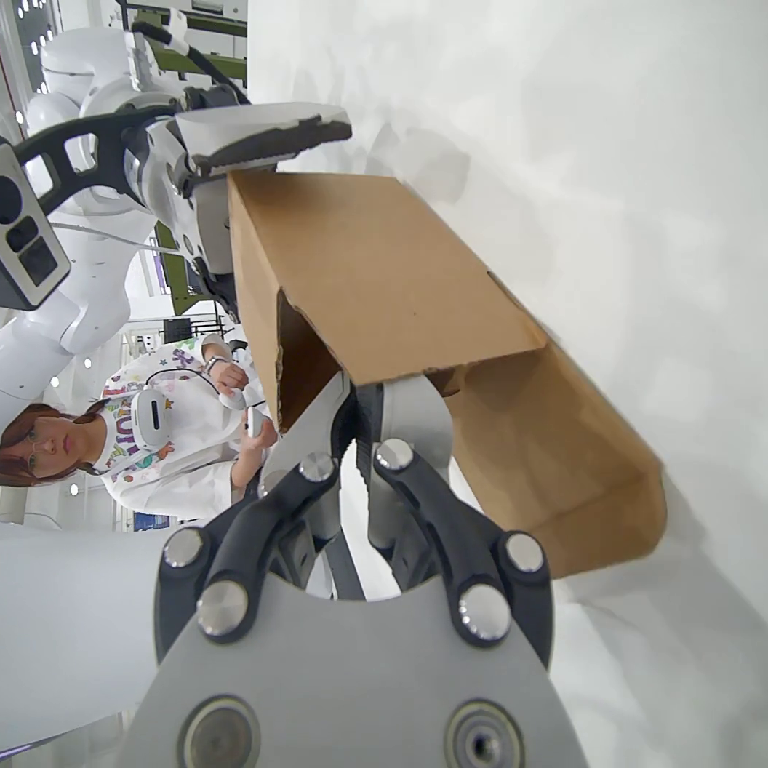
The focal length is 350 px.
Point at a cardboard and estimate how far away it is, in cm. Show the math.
Location: (351, 273)
Endpoints: (230, 179), (586, 570)
Apparent size = sqrt((586 - 230)^2 + (570 - 179)^2) = 529 px
Actual size ≈ 18.8 cm
Depth = focal length * actual size / apparent size = 350 * 18.8 / 529 = 12.4 cm
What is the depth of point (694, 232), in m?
0.070
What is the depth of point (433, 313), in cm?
11.2
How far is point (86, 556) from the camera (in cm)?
38.8
